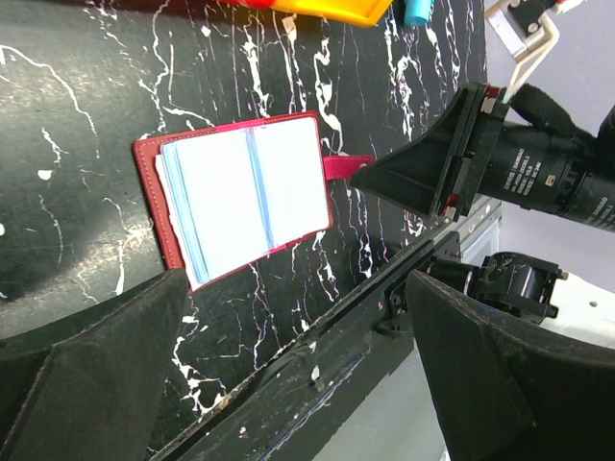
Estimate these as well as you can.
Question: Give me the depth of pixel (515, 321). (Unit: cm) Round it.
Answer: 9 cm

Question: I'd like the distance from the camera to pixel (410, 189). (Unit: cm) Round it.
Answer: 29 cm

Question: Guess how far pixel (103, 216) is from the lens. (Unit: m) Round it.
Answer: 0.22 m

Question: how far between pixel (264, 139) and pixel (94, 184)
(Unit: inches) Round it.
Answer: 5 in

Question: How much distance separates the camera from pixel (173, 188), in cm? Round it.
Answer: 24 cm

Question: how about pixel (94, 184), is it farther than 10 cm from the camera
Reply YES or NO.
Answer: YES

